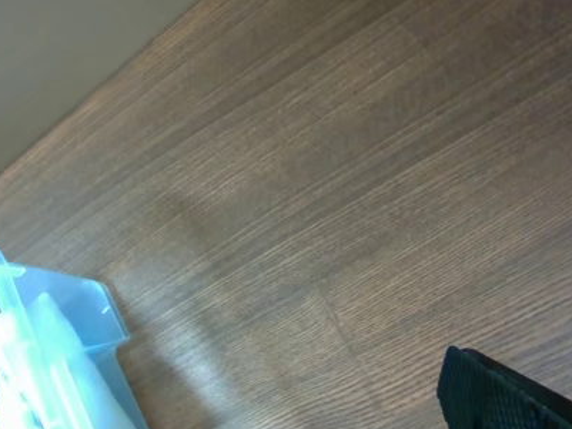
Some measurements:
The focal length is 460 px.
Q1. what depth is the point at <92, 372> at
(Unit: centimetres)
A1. 31.9 cm

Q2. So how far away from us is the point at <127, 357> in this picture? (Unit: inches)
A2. 15.6 in

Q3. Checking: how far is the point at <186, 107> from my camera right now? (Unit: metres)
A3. 0.420 m

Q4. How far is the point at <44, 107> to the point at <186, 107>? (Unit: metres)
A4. 0.148 m

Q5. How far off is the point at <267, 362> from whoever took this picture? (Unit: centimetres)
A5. 36.4 cm

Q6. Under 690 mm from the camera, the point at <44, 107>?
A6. yep

